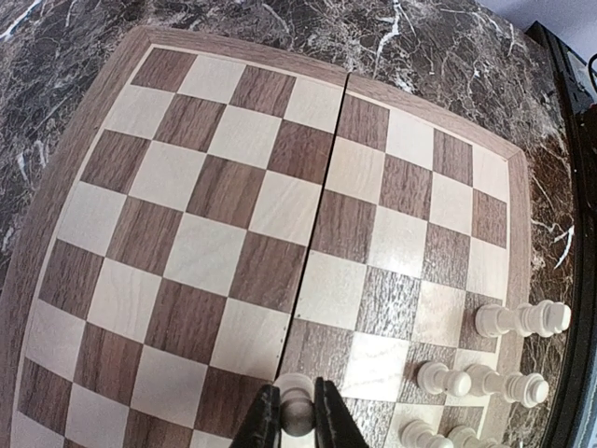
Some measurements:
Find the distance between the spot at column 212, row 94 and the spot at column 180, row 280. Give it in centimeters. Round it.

10 cm

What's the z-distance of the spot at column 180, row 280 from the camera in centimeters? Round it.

13 cm

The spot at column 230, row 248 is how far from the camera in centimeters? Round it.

14 cm

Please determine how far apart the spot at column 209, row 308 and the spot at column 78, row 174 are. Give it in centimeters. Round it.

9 cm

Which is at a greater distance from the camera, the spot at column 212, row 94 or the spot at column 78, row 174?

the spot at column 212, row 94

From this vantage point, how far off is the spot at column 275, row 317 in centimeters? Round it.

13 cm

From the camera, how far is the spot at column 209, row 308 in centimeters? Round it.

13 cm

